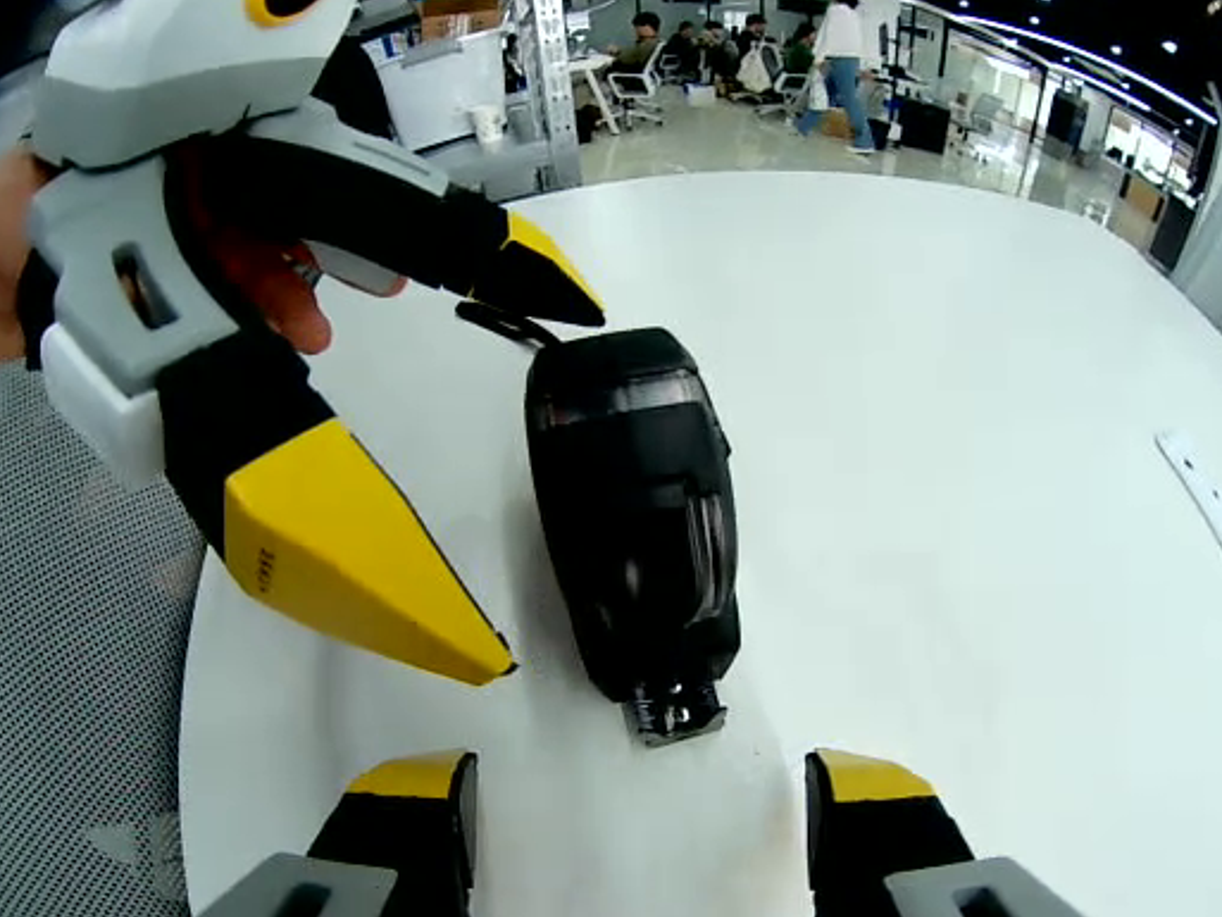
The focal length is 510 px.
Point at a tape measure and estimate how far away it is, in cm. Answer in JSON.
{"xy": [632, 520], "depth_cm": 11.2}
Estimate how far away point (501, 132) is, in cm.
83.7
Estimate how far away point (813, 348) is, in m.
0.24
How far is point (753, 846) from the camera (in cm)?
12.1
